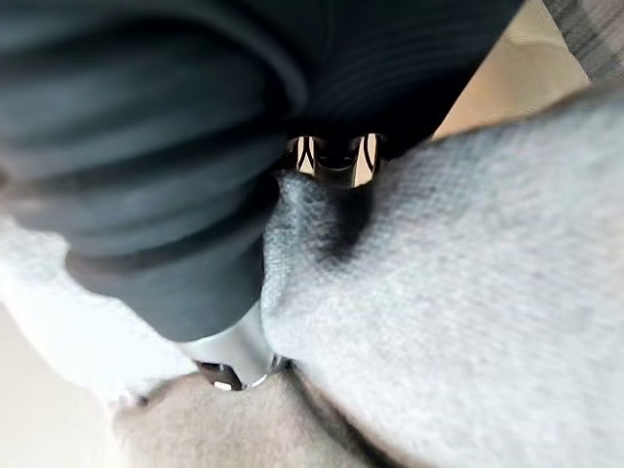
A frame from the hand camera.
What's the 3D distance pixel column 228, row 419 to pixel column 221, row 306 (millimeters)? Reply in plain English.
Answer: It's about 46 millimeters.
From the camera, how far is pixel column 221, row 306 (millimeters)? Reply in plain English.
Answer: It's about 60 millimeters away.
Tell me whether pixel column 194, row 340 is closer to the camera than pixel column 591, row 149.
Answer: no
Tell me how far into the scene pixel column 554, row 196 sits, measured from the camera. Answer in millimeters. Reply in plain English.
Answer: The depth is 45 millimeters.
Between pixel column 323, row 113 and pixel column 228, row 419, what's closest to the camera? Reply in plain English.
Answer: I'd say pixel column 323, row 113.
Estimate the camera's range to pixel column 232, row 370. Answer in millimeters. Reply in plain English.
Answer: Approximately 75 millimeters.
